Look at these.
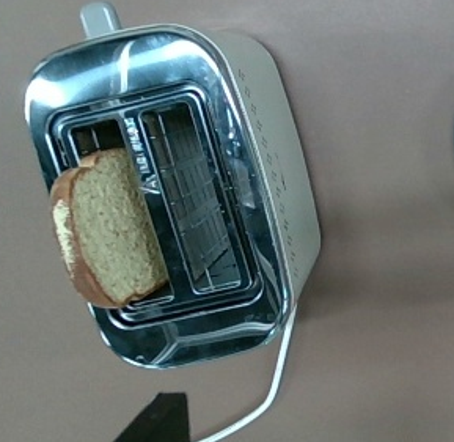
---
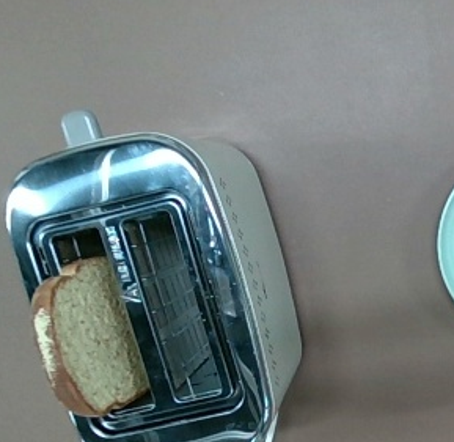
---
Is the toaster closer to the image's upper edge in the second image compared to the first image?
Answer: no
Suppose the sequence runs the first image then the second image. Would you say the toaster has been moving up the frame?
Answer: no
